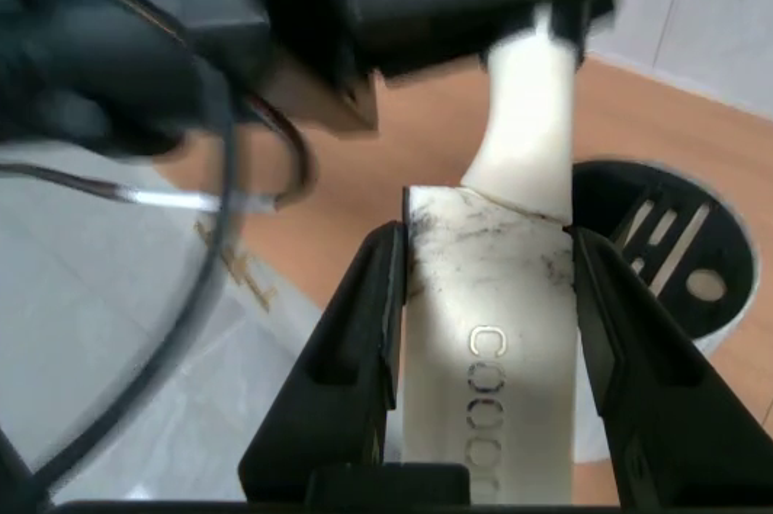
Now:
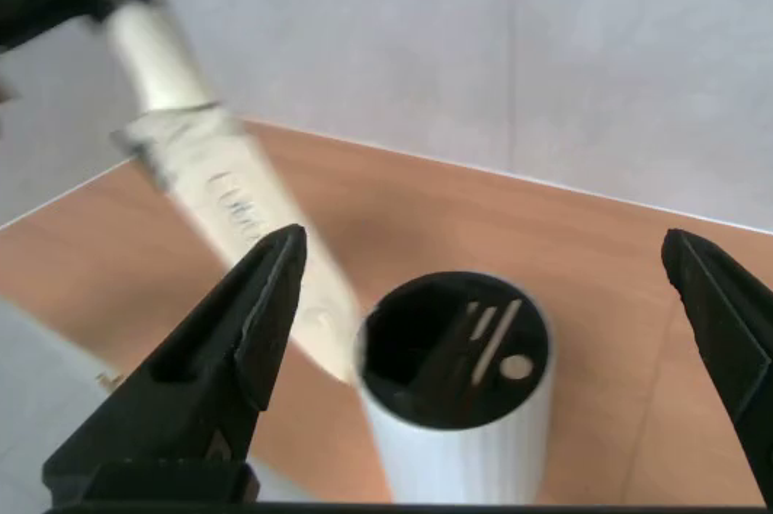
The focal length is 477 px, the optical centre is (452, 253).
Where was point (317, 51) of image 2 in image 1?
out of view
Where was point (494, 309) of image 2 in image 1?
[675, 215]
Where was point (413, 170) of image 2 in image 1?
hidden
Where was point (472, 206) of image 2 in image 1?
[603, 104]
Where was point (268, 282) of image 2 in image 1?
on the gripper
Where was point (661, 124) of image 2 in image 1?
out of view
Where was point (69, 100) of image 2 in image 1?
out of view
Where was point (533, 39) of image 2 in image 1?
out of view
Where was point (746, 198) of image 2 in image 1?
out of view
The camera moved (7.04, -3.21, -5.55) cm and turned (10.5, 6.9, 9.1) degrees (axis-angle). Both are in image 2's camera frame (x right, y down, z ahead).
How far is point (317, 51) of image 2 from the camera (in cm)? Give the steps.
In image 1: out of view, so can't triangulate
Depth by eye ≈ 84.3 cm
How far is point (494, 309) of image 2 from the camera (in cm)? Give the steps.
In image 1: (675, 215)
Lens distortion: small
With the camera's turn undone = (675, 215) rotated by (-10.5, -6.9, -9.1) degrees = (606, 273)
Shift in x = 606 − 494 = 112 px
Pixels from centre = 606 − 452 = 154 px
Depth = (focal length × move right − pixels from centre × move ahead) ÷ shift = (477 × 7.04 − 154 × (-5.55)) ÷ 112 = (3358.08 − (-854.7)) ÷ 112 = 4212.78 ÷ 112 = 37.6 cm
